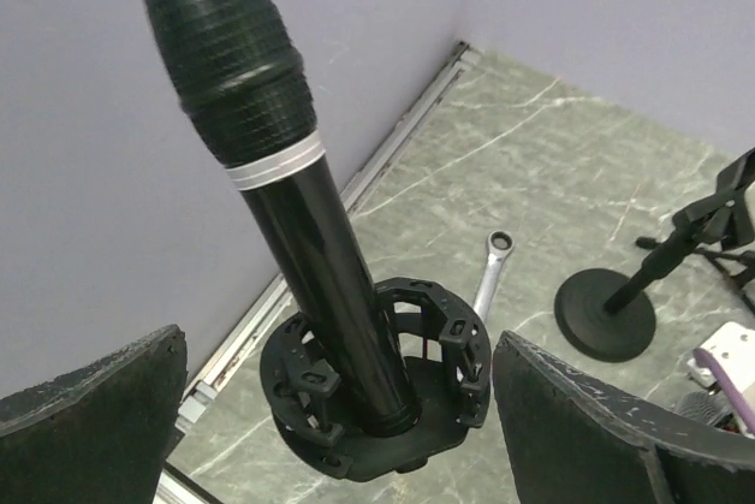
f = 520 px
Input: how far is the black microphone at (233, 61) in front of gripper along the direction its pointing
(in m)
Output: 0.073 meters or so.
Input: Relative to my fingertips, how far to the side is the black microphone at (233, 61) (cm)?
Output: 3.5 centimeters left, approximately.
